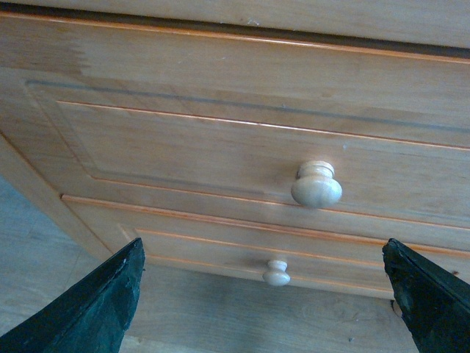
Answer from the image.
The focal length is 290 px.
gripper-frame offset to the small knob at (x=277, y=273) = right 31 millimetres, down 141 millimetres and forward 116 millimetres
